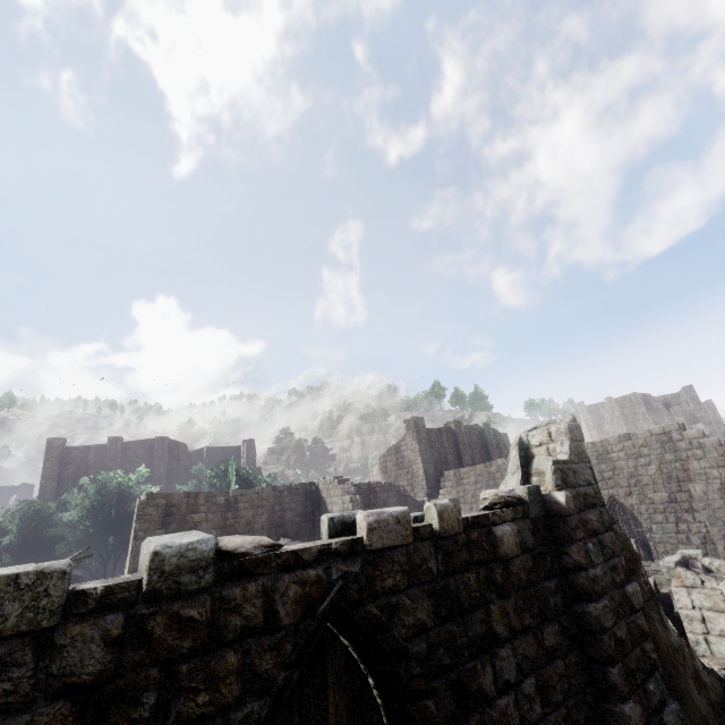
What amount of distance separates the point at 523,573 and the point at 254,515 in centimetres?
1996

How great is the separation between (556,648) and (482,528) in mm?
1816

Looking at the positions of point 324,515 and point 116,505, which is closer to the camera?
point 324,515

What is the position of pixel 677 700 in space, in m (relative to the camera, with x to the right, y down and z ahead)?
(4.81, 5.16, 5.53)

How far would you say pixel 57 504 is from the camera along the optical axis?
2727 centimetres

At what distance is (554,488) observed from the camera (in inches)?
219

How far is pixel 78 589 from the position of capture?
8.14ft

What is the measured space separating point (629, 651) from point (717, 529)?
15121mm

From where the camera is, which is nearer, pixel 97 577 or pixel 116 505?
pixel 116 505

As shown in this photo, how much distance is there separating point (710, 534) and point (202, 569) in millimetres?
20783

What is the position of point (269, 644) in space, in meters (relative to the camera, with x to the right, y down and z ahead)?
(-0.76, 2.28, 2.94)

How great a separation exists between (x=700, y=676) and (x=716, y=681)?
0.55 meters

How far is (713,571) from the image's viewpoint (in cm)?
873

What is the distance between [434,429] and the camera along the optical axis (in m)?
32.7

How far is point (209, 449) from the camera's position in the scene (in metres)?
49.5

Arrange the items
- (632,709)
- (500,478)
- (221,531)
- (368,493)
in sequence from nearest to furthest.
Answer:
(632,709), (221,531), (500,478), (368,493)

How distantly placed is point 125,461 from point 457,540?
1696 inches

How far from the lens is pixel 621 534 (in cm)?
654

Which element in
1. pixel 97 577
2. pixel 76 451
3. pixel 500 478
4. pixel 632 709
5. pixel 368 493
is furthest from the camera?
pixel 76 451

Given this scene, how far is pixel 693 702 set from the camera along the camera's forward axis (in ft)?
18.8

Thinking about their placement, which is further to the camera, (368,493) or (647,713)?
(368,493)

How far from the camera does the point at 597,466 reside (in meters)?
19.0

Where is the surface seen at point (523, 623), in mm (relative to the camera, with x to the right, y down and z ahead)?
(2021, 3270, 4539)
